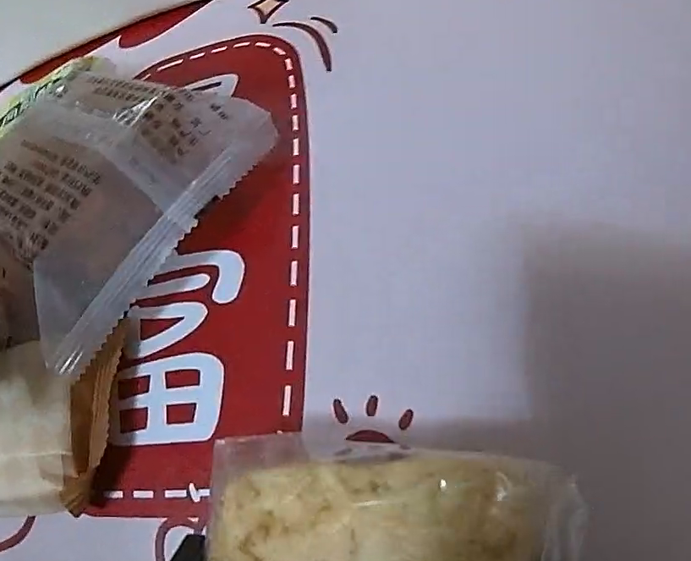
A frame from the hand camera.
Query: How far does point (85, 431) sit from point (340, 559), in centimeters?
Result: 9.3 cm
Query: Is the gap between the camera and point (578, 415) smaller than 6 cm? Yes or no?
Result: no
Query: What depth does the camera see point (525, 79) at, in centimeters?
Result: 18.6 cm
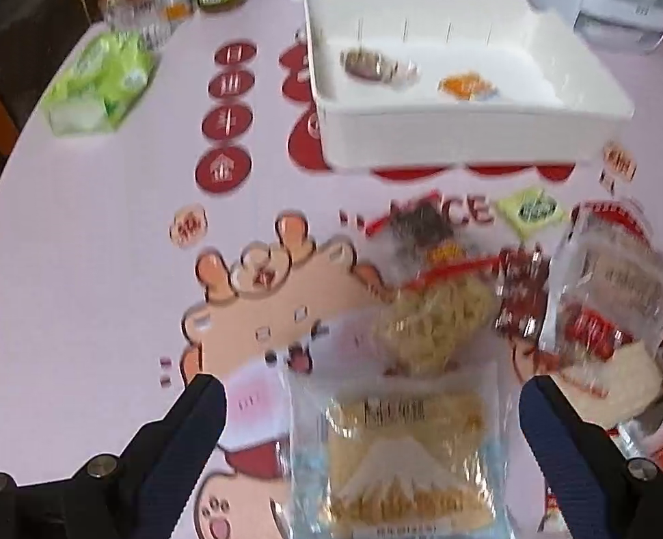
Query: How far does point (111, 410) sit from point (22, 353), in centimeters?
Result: 11.5 cm
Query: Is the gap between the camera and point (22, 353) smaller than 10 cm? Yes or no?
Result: no
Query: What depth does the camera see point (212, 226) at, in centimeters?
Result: 35.4 cm
